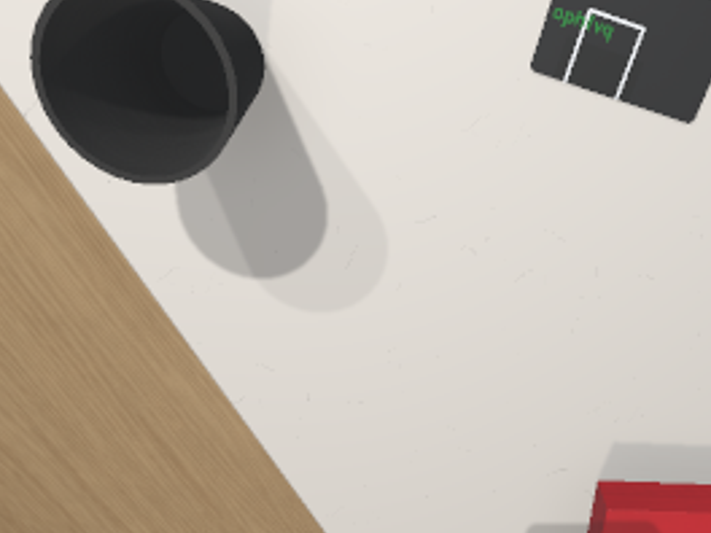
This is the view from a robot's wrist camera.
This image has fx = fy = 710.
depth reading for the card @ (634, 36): 33.6cm
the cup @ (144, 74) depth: 34.5cm
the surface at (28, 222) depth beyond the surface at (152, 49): 104.5cm
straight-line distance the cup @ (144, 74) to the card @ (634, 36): 22.3cm
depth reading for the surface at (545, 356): 39.6cm
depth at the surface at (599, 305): 38.2cm
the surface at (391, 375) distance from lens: 41.1cm
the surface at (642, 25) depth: 33.4cm
